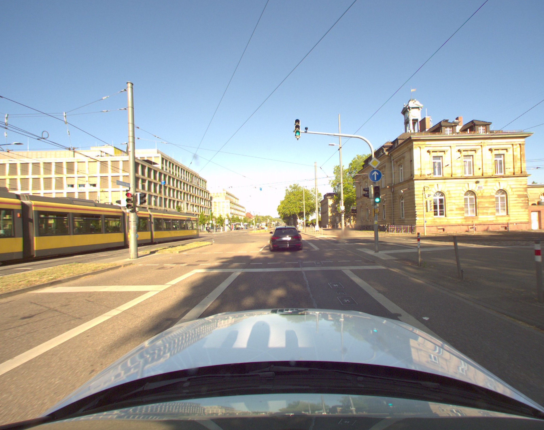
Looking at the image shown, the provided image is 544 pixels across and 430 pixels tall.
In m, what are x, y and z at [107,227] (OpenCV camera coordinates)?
(-11.29, 0.85, 16.57)

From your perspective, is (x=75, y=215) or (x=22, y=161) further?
(x=22, y=161)

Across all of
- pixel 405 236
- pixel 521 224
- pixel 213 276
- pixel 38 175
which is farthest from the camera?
pixel 38 175

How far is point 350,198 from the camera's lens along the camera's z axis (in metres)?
60.7

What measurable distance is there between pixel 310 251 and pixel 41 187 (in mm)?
76163

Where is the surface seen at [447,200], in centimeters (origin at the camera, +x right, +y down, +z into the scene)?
(1901, -153, 2358)

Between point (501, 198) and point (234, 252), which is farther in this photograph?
point (501, 198)

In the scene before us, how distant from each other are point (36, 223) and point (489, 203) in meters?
36.7

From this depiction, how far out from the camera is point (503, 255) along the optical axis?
7679 mm

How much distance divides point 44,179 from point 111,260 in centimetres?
7017

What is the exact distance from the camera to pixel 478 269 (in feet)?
20.1

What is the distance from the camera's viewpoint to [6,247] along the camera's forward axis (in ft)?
35.4

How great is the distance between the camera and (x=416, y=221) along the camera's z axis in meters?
23.7

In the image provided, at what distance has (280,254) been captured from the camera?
11.6m

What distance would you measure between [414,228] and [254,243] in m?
17.8

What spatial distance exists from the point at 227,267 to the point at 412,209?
2374 cm

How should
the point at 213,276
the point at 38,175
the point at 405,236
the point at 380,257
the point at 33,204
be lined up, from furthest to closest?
the point at 38,175 → the point at 405,236 → the point at 33,204 → the point at 380,257 → the point at 213,276

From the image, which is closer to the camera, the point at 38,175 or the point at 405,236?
the point at 405,236

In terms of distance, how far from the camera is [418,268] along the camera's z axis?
22.5ft

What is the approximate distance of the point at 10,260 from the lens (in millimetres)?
11188

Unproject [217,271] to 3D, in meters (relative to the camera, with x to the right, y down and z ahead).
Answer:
(-1.76, 1.85, 7.59)

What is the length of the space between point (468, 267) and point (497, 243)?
832 centimetres

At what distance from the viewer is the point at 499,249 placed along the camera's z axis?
9.26 metres
